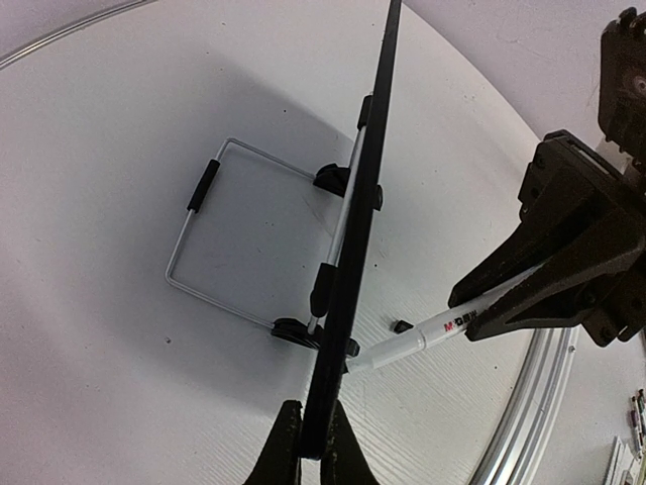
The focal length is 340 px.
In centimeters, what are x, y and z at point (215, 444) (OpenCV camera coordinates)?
(-7.6, 16.0, 22.5)

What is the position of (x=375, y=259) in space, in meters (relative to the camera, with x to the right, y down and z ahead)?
(0.063, 0.023, 0.346)

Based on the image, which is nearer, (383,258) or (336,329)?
(336,329)

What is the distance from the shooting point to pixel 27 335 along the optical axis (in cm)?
19.6

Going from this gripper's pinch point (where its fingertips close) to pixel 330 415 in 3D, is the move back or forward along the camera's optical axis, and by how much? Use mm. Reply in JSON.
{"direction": "back", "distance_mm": 25}

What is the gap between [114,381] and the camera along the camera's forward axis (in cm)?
21.4

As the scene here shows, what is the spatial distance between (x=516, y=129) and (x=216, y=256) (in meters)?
0.64

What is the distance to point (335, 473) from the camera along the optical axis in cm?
5.8

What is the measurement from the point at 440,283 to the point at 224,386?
0.829ft

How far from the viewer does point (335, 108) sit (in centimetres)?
40.7

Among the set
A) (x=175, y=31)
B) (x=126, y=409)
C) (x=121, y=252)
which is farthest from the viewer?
(x=175, y=31)

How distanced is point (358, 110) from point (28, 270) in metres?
0.41

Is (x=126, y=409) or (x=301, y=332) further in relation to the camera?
(x=301, y=332)

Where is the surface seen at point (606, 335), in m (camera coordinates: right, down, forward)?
(0.146, 0.050, 0.124)

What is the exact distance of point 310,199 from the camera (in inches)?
13.46

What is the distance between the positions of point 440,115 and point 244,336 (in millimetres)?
439

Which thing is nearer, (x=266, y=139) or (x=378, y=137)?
(x=378, y=137)

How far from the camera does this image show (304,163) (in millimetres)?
356

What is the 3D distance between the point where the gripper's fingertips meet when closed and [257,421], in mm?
184

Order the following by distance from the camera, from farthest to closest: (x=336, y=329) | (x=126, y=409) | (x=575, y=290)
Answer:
(x=126, y=409) > (x=575, y=290) > (x=336, y=329)

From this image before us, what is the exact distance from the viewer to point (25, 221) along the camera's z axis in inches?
8.85

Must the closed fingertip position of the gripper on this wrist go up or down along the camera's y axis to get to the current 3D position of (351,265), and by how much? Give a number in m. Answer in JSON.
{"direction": "up", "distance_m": 0.045}

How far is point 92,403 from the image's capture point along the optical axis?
0.20m

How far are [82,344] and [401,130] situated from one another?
43.4 cm

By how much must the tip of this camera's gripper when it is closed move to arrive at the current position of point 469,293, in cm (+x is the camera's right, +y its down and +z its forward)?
(6.2, -2.9, 3.3)

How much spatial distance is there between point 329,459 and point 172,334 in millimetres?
217

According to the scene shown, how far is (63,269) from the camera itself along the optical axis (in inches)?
8.95
